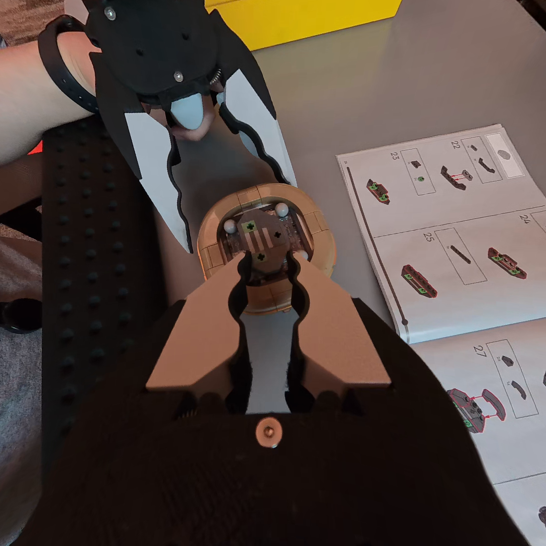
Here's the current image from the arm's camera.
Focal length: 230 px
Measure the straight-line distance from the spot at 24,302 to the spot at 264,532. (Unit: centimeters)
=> around 27.8 cm
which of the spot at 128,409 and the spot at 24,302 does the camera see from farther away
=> the spot at 24,302
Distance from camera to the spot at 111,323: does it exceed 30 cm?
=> no
